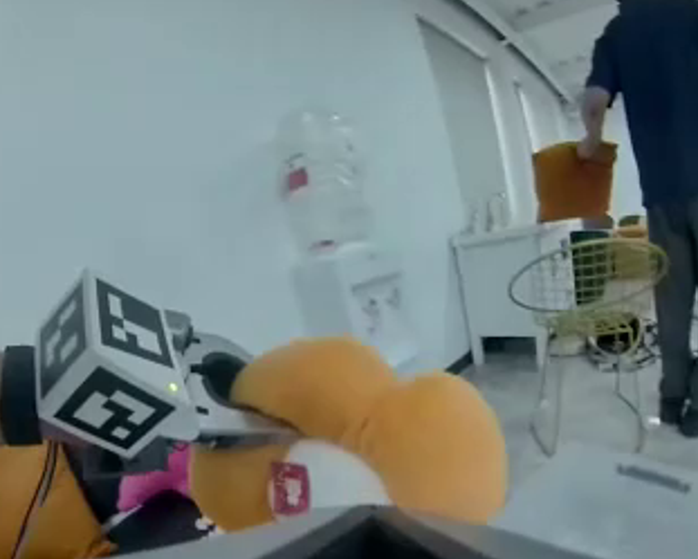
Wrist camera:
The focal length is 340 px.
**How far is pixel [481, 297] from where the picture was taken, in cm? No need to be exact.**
It's roughly 181 cm from the lens.

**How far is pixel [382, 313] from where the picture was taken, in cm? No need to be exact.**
It's roughly 106 cm from the lens.

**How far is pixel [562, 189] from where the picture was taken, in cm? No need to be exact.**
It's roughly 130 cm from the lens.

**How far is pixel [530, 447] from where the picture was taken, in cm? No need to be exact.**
It's roughly 100 cm from the lens.

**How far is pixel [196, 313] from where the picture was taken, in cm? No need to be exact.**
It's roughly 96 cm from the lens.

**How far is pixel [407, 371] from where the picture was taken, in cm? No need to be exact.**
It's roughly 108 cm from the lens.

